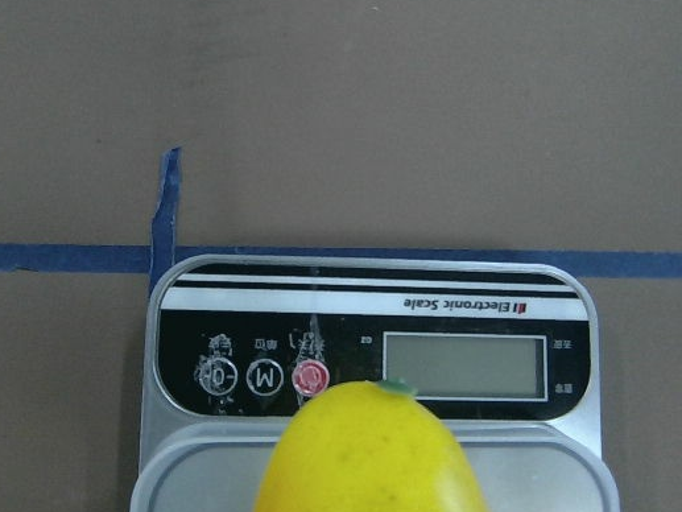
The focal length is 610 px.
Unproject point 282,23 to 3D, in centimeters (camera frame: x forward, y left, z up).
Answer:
(22.9, 2.2, 8.6)

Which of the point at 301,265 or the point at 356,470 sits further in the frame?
the point at 301,265

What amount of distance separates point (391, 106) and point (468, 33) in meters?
0.042

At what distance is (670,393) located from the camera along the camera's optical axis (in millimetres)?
228

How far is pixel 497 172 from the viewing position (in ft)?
0.757

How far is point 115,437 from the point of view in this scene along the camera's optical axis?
206 millimetres

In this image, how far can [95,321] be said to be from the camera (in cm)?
20.9

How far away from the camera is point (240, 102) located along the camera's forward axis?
22.4cm

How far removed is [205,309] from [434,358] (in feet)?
0.249

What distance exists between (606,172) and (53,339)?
8.24 inches

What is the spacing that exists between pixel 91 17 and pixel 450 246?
15.4cm

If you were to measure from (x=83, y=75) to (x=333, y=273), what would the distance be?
4.53 inches

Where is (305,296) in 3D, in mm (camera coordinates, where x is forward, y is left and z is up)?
(198, 12, -13)

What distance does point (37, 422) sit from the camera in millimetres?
203

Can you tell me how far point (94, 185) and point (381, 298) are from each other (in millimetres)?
108

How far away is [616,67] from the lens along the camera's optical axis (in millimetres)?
241

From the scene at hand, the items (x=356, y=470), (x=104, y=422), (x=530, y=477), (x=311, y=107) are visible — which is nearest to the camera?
(x=356, y=470)

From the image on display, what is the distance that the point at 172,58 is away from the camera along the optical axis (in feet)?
0.730

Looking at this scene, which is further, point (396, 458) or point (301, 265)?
point (301, 265)

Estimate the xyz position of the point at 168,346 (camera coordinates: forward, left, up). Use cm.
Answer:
(19.2, 5.5, -2.9)

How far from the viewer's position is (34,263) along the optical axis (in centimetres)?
20.9

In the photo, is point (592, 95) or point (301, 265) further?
point (592, 95)

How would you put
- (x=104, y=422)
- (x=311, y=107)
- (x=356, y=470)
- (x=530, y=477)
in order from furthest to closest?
(x=311, y=107) > (x=104, y=422) > (x=530, y=477) > (x=356, y=470)
